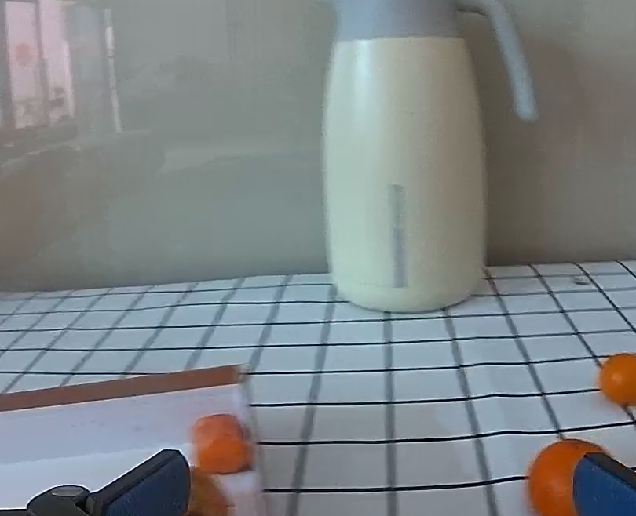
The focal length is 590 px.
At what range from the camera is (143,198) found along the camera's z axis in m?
0.581

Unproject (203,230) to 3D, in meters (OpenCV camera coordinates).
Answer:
(-0.115, -0.029, 0.583)

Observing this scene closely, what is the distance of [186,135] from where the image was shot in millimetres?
559

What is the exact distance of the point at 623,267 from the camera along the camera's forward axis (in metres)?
0.512

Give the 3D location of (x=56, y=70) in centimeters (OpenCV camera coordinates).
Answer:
(-27.7, -19.9, 55.2)

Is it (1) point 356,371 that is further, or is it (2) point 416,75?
(2) point 416,75

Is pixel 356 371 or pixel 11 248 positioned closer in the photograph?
pixel 356 371

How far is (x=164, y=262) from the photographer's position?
59.7cm

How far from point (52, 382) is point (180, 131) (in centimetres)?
27.3

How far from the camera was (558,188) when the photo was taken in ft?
1.756

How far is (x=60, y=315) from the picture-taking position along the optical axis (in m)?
0.523

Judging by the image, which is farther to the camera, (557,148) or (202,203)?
(202,203)

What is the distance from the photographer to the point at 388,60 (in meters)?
0.411

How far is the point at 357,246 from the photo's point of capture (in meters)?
0.455

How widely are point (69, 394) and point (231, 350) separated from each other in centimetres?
15.2

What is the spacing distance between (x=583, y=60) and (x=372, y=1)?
22.9 cm

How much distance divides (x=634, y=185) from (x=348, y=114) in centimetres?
30.6
